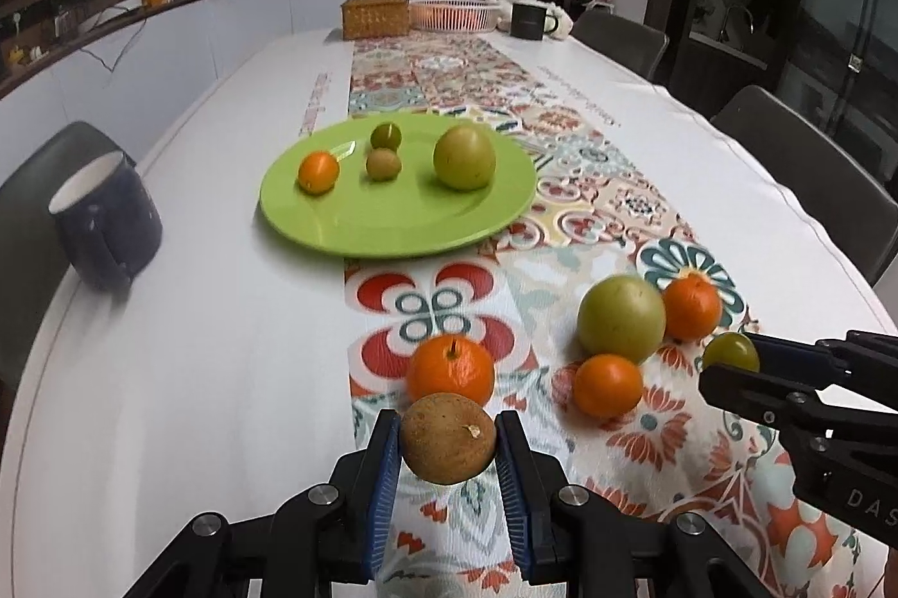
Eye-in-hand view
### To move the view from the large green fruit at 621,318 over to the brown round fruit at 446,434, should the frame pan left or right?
left

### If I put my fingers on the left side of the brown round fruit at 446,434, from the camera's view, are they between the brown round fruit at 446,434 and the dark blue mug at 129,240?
yes

